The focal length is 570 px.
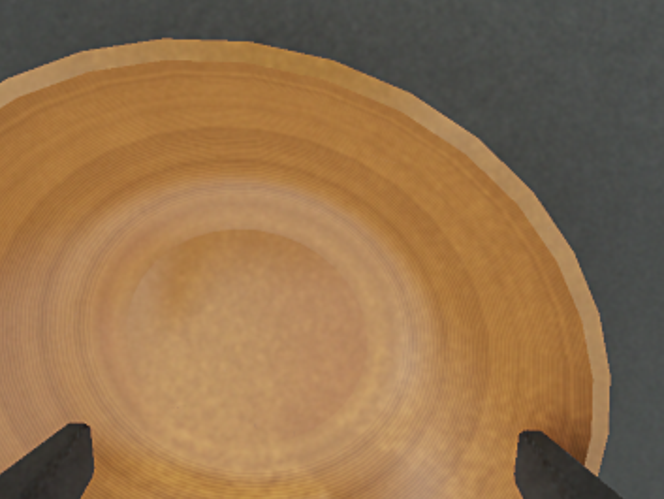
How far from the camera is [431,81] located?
12.8 cm

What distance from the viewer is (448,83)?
0.128 metres

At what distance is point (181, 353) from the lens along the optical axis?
0.147 meters

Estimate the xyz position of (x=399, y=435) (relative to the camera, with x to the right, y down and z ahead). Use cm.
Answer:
(1.8, 4.8, 14.9)

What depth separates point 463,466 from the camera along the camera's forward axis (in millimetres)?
138

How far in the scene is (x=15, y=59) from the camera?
12.6cm

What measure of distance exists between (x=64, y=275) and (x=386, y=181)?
7.9 cm

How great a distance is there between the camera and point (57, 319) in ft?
0.452

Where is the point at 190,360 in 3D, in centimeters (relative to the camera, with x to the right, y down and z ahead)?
(-3.7, 2.9, 14.8)

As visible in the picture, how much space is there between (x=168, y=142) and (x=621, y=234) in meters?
0.108

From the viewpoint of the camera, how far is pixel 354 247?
136 mm

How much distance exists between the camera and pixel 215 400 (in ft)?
0.499

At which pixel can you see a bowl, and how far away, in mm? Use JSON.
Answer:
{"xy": [222, 332], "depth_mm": 145}
